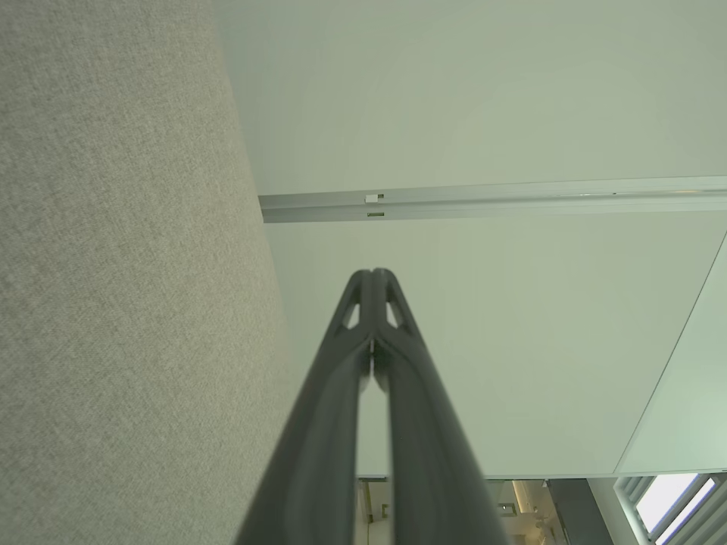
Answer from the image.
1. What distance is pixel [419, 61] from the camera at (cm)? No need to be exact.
Pixel [419, 61] sits about 58 centimeters away.
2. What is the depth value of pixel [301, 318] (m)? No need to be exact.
That's 0.88 meters.
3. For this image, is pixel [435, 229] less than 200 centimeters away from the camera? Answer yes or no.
yes
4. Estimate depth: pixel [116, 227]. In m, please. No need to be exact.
Somewhere near 0.18 meters.
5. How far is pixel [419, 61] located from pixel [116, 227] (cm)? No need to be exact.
They're about 55 centimeters apart.
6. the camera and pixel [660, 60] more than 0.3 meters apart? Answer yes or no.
yes
